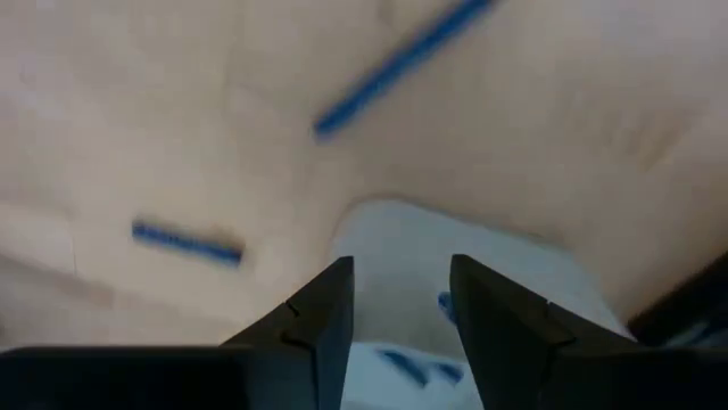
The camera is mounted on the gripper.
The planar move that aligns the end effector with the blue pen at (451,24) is 1.9 cm to the right and 7.0 cm up.
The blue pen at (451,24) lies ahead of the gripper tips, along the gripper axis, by 4.6 cm.
